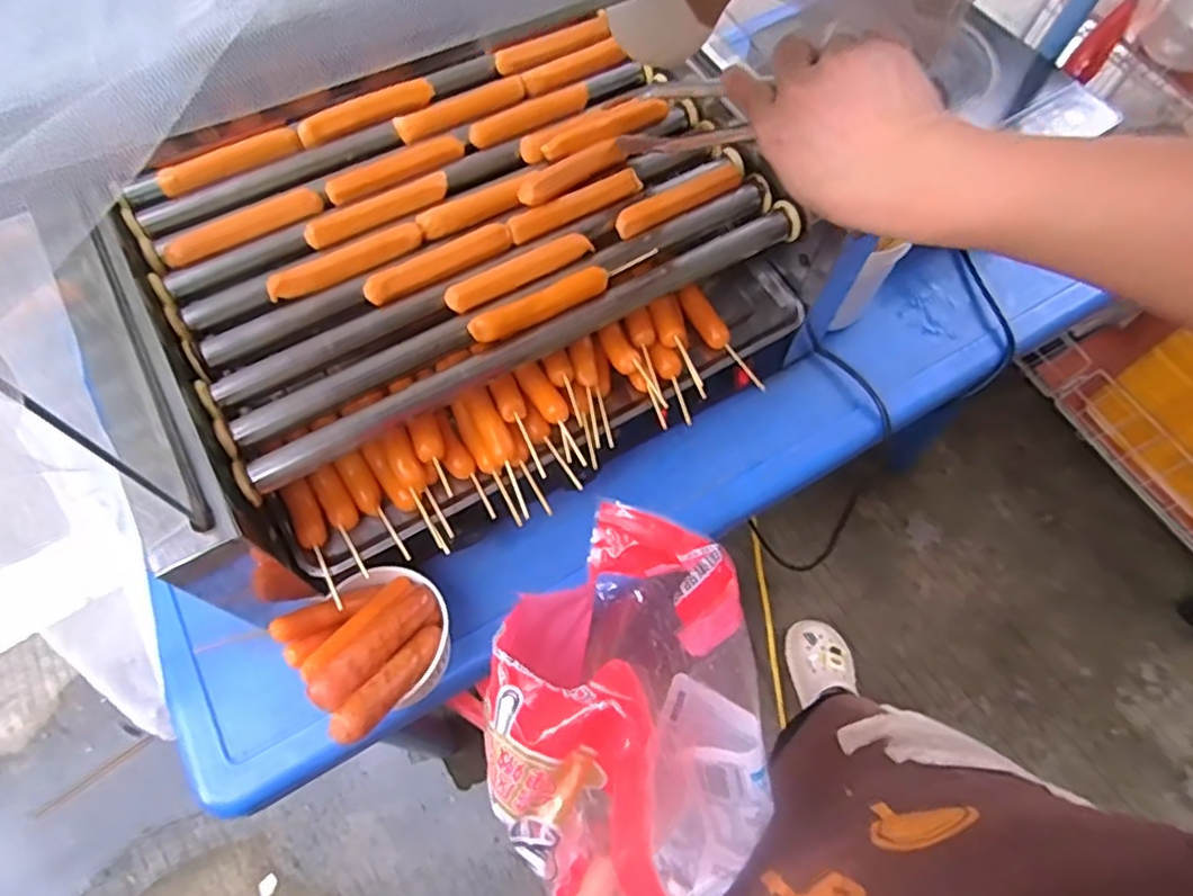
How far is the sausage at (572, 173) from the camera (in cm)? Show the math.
Edge pixels: (518, 200), (618, 146)
Physical span ≈ 9.1 cm
Span in pixels = √((618 − 518)² + (200 − 146)²) = 114 px
Focal length ≈ 690 px
Distance from the camera = focal length × physical span ÷ span in pixels = 690 × 9.1 ÷ 114 = 55.1 cm
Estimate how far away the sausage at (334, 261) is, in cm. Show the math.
Edge pixels: (268, 295), (421, 231)
Physical span ≈ 12.7 cm
Span in pixels = √((421 − 268)² + (295 − 231)²) = 166 px
Distance from the camera = focal length × physical span ÷ span in pixels = 690 × 12.7 ÷ 166 = 52.8 cm
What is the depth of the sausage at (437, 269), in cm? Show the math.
Edge pixels: (365, 296), (510, 232)
Physical span ≈ 12.2 cm
Span in pixels = √((510 − 365)² + (296 − 232)²) = 158 px
Distance from the camera = focal length × physical span ÷ span in pixels = 690 × 12.2 ÷ 158 = 53.3 cm
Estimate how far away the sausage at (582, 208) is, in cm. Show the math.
Edge pixels: (510, 233), (638, 177)
Physical span ≈ 11.1 cm
Span in pixels = √((638 − 510)² + (233 − 177)²) = 140 px
Distance from the camera = focal length × physical span ÷ span in pixels = 690 × 11.1 ÷ 140 = 54.7 cm
